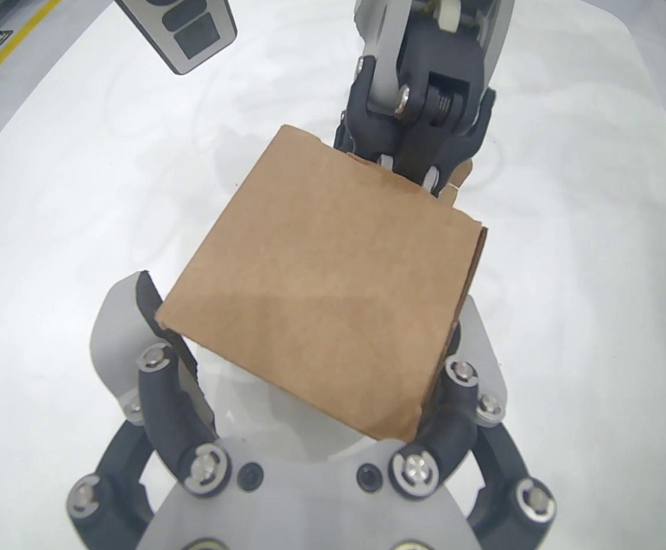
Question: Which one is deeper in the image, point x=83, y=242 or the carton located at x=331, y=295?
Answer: Point x=83, y=242

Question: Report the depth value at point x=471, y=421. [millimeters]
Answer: 74 millimeters

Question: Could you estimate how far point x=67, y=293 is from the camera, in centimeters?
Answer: 15.2 centimeters

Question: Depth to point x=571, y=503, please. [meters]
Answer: 0.142 meters

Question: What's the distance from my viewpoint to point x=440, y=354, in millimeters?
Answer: 89 millimeters

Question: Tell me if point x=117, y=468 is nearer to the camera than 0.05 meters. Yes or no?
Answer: No

